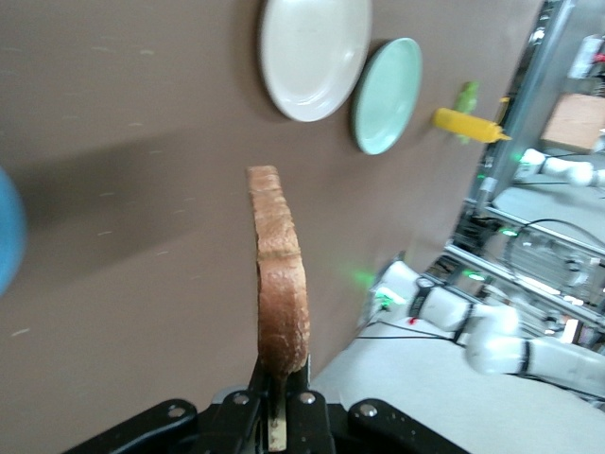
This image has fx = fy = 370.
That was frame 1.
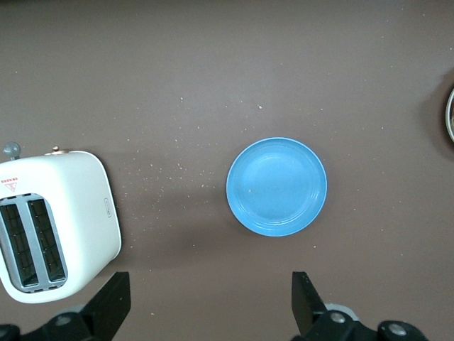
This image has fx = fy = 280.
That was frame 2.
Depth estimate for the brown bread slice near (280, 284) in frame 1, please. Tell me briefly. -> 128 mm or so.
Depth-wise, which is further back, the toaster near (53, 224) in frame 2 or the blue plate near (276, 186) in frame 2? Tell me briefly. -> My answer is the blue plate.
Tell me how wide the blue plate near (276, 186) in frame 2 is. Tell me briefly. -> Approximately 197 mm.
